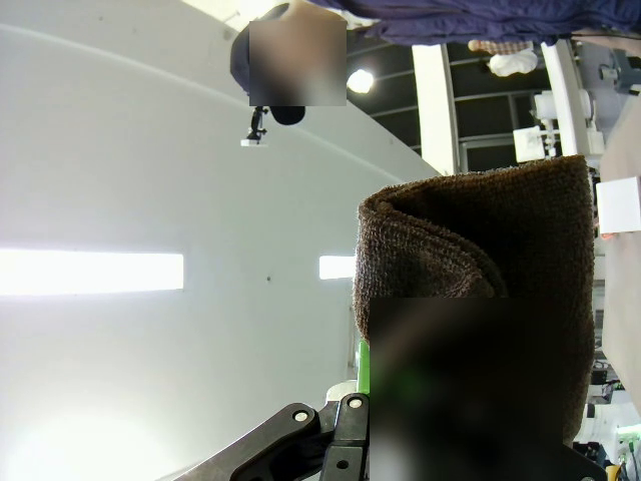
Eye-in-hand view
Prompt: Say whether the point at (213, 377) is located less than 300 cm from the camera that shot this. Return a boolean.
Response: true

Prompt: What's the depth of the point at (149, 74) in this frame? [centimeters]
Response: roughly 151.5 cm

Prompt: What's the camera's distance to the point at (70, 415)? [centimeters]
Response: roughly 117.3 cm

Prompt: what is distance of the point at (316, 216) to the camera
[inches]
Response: roughly 104.2 in

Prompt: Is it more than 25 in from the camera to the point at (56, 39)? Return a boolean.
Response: true

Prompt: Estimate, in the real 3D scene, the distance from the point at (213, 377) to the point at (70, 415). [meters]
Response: roughly 0.828 m

